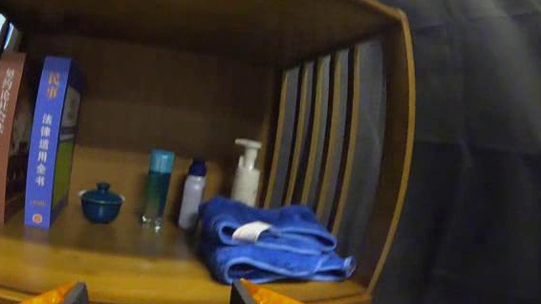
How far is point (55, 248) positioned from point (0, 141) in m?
0.18

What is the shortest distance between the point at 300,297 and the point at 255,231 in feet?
0.32

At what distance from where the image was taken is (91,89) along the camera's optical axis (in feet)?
1.57

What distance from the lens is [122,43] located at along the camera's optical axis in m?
0.50

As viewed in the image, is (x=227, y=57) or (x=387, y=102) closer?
(x=387, y=102)

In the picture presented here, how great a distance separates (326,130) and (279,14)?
20.5 centimetres

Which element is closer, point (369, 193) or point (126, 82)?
point (126, 82)

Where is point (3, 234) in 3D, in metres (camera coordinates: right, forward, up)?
(-0.307, 0.260, -0.118)

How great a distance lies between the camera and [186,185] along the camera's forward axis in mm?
490

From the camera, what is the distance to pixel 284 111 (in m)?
0.63

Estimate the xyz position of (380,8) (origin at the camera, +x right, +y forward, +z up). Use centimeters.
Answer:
(15.0, 32.7, 19.1)

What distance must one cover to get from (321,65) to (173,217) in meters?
0.40

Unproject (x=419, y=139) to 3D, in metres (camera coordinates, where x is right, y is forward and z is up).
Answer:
(0.432, 0.820, 0.041)

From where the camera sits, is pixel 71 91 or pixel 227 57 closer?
pixel 71 91

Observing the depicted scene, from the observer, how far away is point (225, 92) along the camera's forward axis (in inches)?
23.35

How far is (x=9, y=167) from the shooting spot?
30.1 centimetres

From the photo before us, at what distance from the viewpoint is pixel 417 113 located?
2.745 ft

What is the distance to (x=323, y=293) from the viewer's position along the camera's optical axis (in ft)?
1.05

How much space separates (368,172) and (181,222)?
0.64 m

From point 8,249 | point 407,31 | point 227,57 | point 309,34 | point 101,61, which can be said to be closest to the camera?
point 8,249

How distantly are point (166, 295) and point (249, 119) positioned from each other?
0.43 meters

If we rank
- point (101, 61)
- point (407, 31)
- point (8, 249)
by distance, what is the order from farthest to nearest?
point (101, 61) → point (407, 31) → point (8, 249)

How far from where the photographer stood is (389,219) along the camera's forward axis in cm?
33.5
